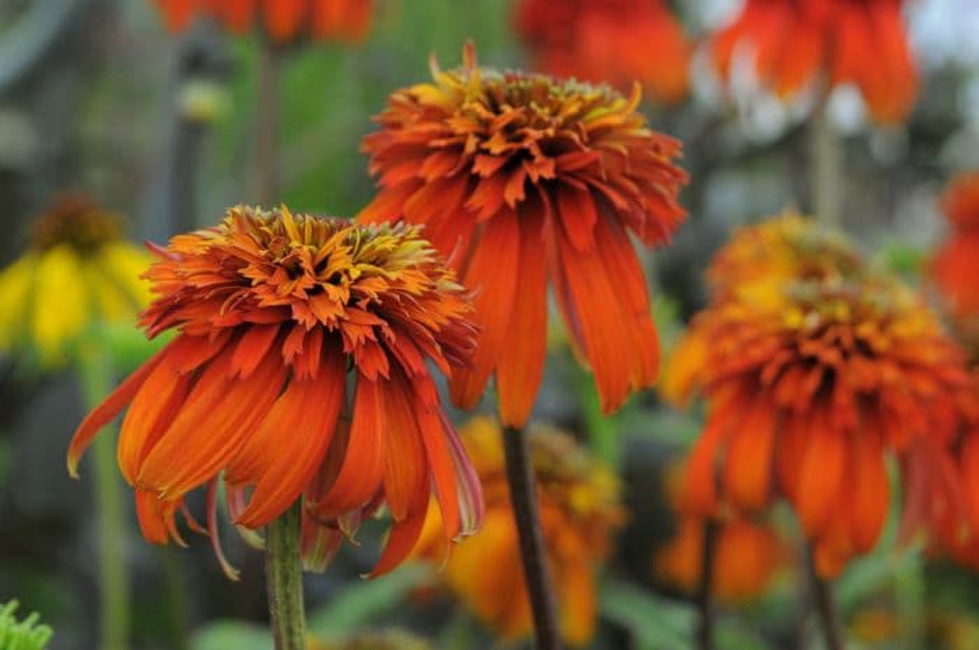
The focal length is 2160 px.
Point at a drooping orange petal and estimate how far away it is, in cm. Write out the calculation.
Pixel: (525, 329)
Edges: (513, 424), (539, 211)
Size in the image = √((539 − 513)² + (424 − 211)²) = 215 px
Real size ≈ 3.9 cm
Distance from the camera = focal length × real size ÷ size in the image = 2160 × 3.9 ÷ 215 = 39.2 cm
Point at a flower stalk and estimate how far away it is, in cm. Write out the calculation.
Pixel: (825, 165)
Edges: (823, 94), (828, 224)
Size in the image = √((828 − 823)² + (224 − 94)²) = 130 px
Real size ≈ 4.3 cm
Distance from the camera = focal length × real size ÷ size in the image = 2160 × 4.3 ÷ 130 = 71.4 cm
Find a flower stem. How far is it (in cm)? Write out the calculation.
Pixel: (267, 125)
Edges: (266, 207), (267, 38)
Size in the image = √((267 − 266)² + (207 − 38)²) = 169 px
Real size ≈ 5.9 cm
Distance from the camera = focal length × real size ÷ size in the image = 2160 × 5.9 ÷ 169 = 75.4 cm
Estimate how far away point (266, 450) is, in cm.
35.3
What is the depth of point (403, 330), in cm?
36.5
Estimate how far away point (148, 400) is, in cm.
36.3
